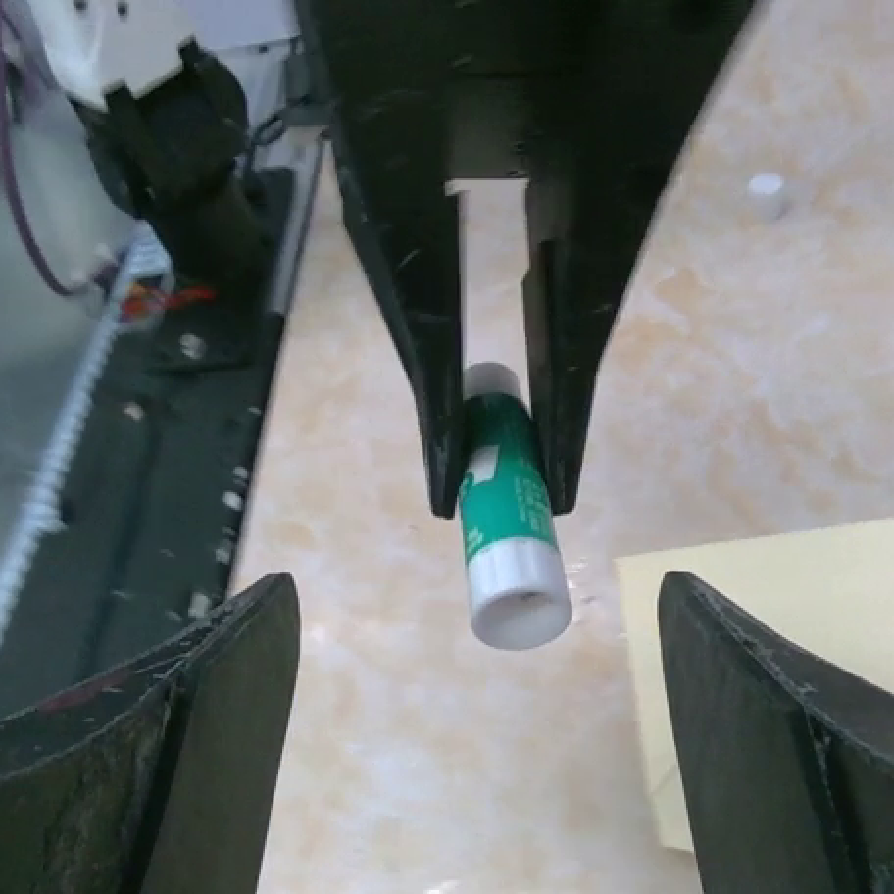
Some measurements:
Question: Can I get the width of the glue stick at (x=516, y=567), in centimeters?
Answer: For the glue stick at (x=516, y=567), the width is 1.8cm.

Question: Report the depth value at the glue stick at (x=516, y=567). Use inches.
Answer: The z-distance from the camera to the glue stick at (x=516, y=567) is 6.2in.

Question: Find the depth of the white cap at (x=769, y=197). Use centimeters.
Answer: Seen from the camera, the white cap at (x=769, y=197) lies at a depth of 51.2cm.

